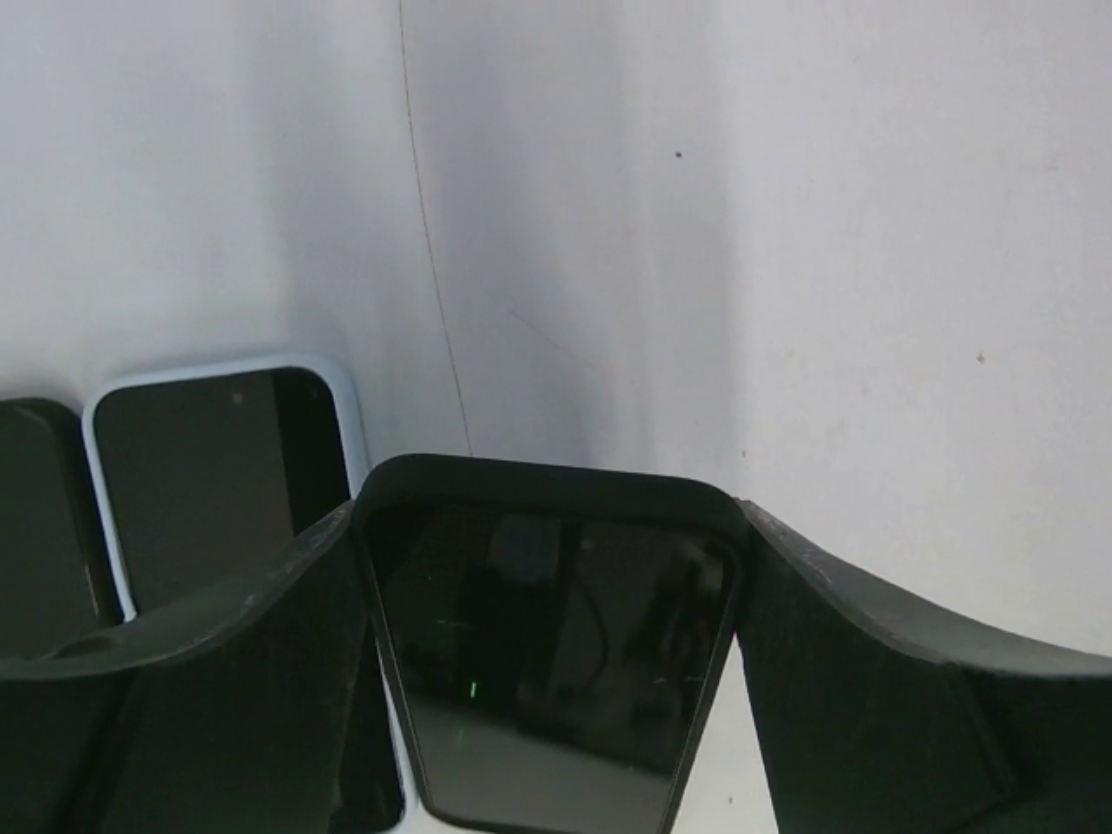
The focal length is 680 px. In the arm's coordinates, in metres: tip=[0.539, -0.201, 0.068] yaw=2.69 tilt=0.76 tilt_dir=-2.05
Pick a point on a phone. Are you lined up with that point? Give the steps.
Phone: pixel (214, 459)
Going straight down, the gripper lands at: (553, 503)
Offset right in the image ~ -0.093 m
Offset up in the image ~ 0.003 m
Image right, in the arm's axes = (cos(yaw), sin(yaw)) = (cos(2.69), sin(2.69)) = (-0.900, 0.436)
Image up, in the arm's axes = (-sin(yaw), cos(yaw)) = (-0.436, -0.900)
Move = offset right * image right + offset up * image up = -0.093 * (-0.900, 0.436) + 0.003 * (-0.436, -0.900) = (0.082, -0.043) m
New position = tip + move = (0.539, -0.201) + (0.082, -0.043) = (0.621, -0.244) m
Length of the move = sqrt(0.082**2 + (-0.043)**2) = 0.093 m
Lined up (within 0.02 m)? 0.093 >= 0.02, so no
